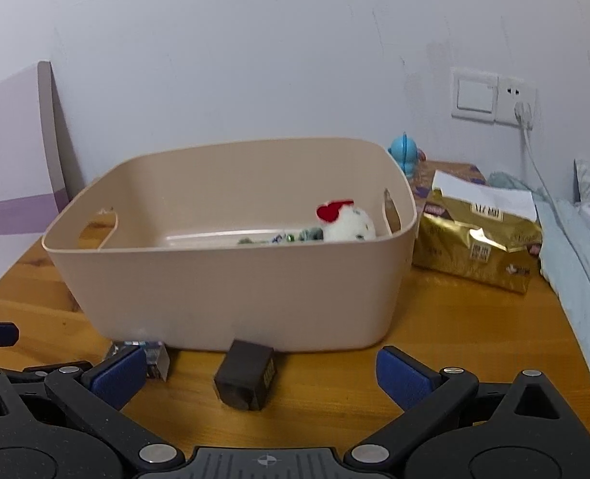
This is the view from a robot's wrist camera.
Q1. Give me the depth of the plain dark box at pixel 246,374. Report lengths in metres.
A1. 0.236 m

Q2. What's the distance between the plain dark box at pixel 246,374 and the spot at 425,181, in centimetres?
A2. 44.2 cm

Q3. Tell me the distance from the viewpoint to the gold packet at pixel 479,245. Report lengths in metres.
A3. 0.316 m

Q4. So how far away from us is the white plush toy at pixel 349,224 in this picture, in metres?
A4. 0.317 m

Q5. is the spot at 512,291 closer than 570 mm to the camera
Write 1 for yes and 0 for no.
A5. 1

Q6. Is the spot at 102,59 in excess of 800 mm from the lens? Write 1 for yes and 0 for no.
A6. 0

